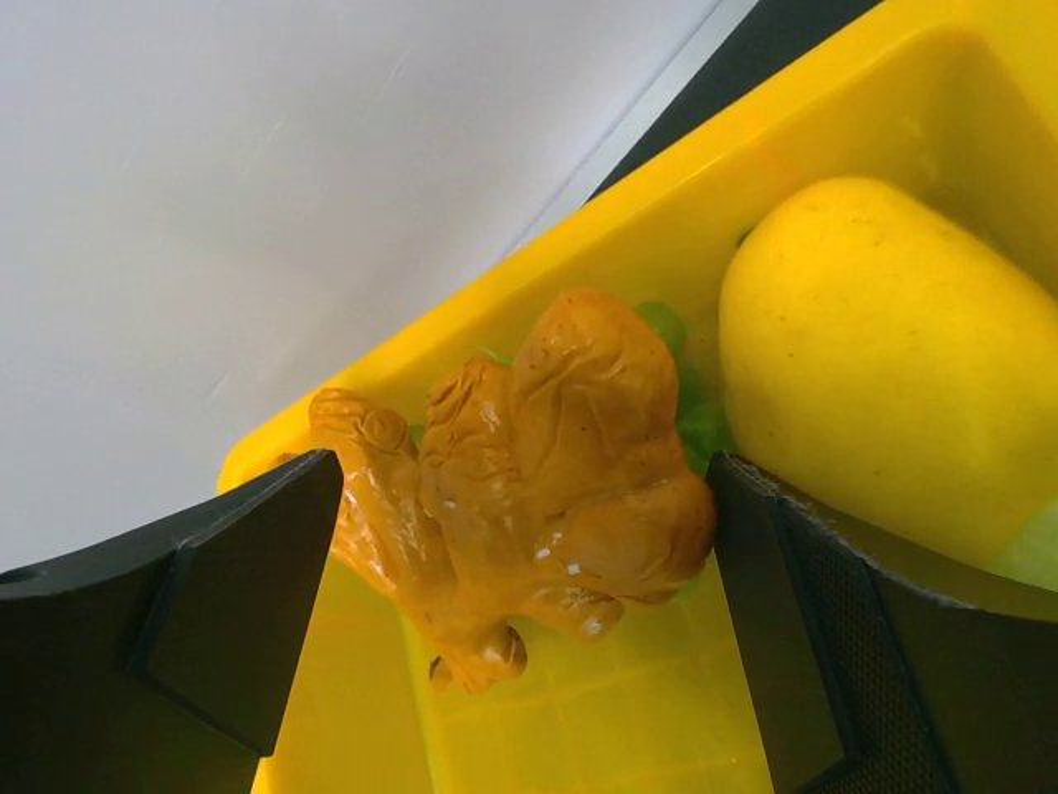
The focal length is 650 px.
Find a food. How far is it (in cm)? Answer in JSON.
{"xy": [549, 503], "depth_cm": 13.3}
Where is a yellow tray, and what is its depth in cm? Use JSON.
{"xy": [931, 98], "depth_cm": 12.4}
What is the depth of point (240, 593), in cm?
10.1
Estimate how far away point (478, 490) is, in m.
0.137
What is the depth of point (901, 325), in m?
0.114
